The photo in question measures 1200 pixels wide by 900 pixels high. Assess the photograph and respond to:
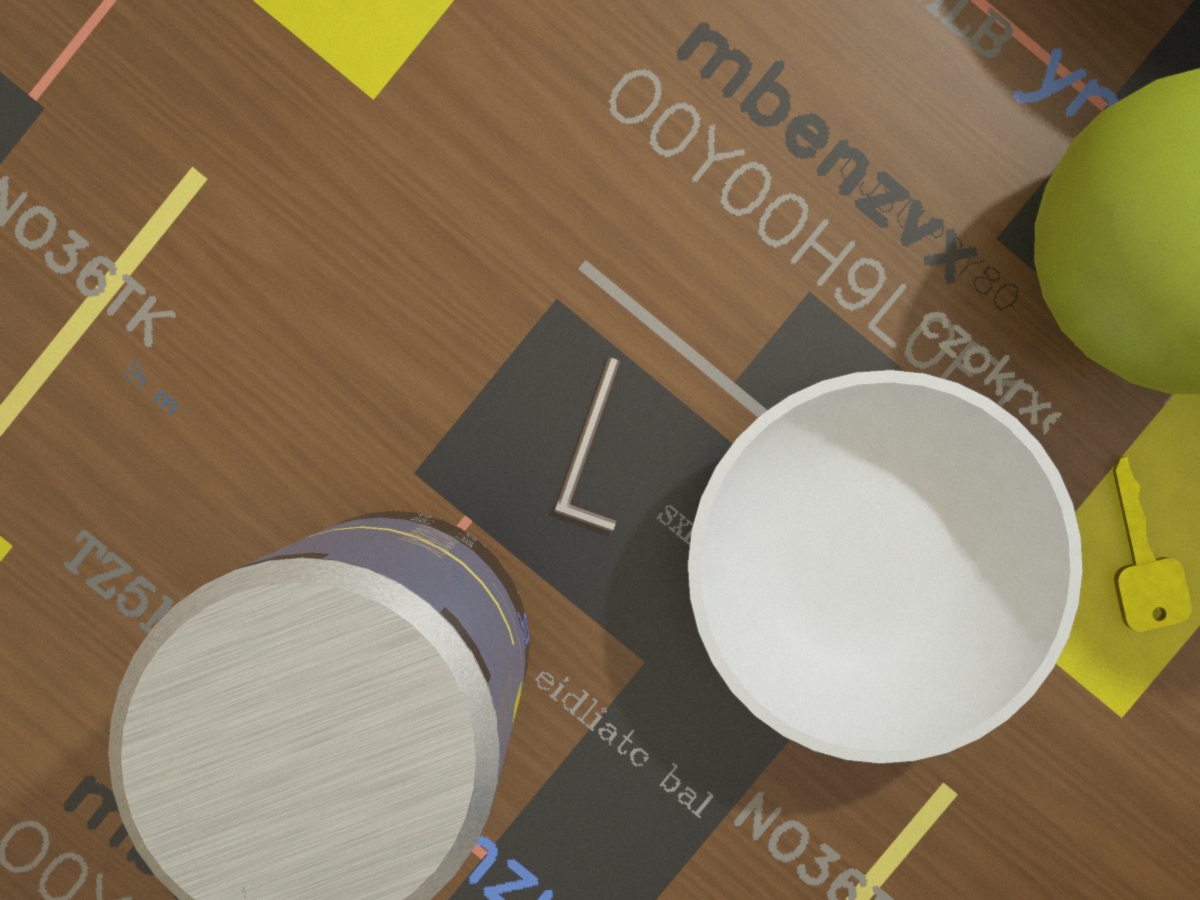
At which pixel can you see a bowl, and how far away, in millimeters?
(885, 566), 324 millimeters

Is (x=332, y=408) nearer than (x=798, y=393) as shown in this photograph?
No

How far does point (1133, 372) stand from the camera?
0.936 ft

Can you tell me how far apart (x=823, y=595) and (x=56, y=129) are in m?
0.25

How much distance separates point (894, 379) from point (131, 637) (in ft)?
0.72

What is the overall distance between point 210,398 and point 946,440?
202 mm

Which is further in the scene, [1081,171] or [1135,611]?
[1135,611]

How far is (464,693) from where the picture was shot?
0.22m

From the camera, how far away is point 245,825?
21.9 centimetres

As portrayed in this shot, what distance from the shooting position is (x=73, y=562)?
1.075 ft

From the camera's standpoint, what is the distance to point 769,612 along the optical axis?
0.32 meters

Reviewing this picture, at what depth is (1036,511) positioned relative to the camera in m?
0.31

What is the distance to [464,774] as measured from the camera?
0.719ft

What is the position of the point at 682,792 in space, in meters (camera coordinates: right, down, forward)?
(0.023, 0.096, 0.331)

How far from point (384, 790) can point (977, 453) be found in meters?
0.18

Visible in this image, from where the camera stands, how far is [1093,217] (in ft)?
0.89

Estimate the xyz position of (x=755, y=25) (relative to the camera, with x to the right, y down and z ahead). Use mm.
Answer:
(43, -117, 323)

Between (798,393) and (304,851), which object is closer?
(304,851)

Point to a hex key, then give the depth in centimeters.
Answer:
(583, 452), 32.4 centimeters
